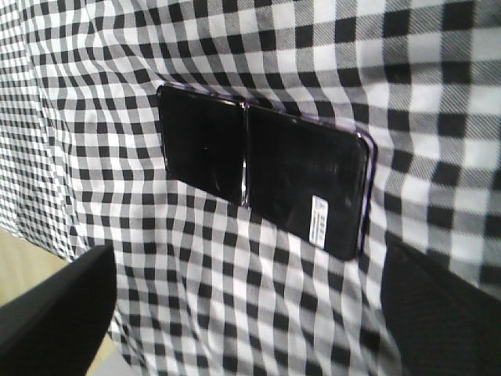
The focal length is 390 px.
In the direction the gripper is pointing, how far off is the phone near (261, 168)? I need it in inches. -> 4.7 in
